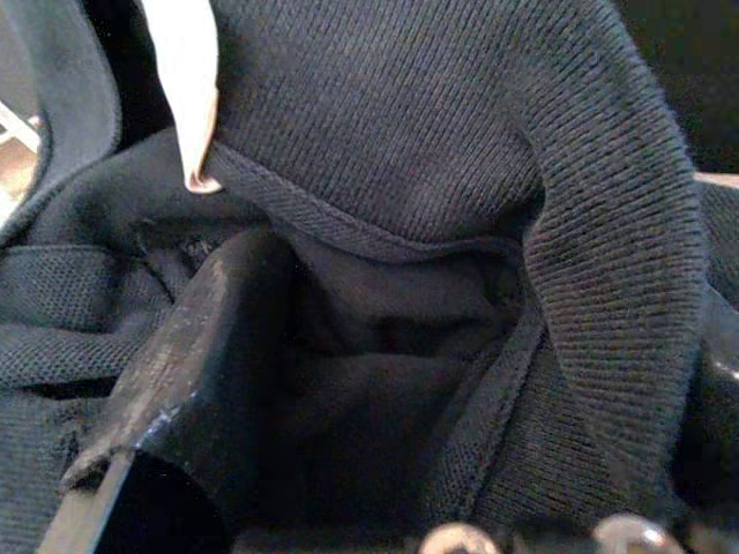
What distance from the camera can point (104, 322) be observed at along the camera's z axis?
0.289ft

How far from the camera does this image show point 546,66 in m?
0.064

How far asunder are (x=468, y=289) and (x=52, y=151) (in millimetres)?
106

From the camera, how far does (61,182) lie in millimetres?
94

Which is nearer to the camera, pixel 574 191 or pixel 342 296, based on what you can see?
pixel 574 191

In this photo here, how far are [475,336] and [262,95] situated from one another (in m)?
0.057

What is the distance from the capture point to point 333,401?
3.35 inches

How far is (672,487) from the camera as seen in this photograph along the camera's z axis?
58mm

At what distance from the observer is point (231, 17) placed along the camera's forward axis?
7.0cm

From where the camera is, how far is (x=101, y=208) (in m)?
0.094

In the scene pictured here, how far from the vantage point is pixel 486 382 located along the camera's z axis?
0.079 m

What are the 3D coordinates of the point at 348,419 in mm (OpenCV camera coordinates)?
(-4, 27, 85)

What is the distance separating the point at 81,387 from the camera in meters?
0.076

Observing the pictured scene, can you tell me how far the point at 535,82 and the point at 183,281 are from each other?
7.0 cm

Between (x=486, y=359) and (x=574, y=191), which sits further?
(x=486, y=359)

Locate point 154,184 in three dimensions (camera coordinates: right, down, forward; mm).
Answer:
(-42, -17, 92)

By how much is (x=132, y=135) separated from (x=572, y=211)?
0.096 metres

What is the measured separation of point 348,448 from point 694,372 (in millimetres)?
55

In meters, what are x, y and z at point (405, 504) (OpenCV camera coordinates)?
(0.006, 0.040, 0.080)

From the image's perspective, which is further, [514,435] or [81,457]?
[514,435]
